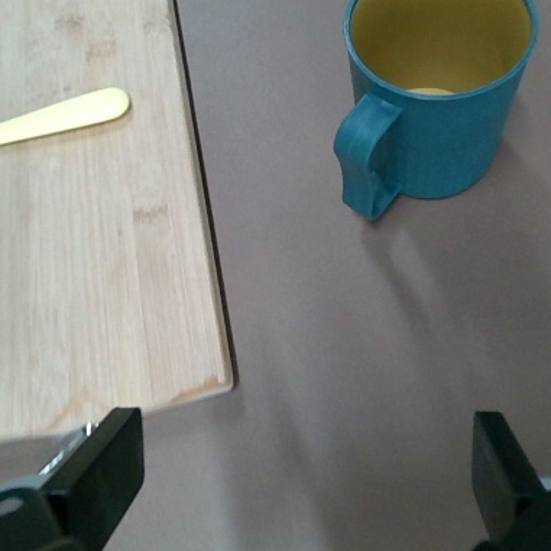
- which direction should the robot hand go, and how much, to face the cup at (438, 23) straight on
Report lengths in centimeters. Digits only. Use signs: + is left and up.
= (-5.8, 14.7)
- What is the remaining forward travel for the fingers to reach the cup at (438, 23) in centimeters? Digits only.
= 14.0
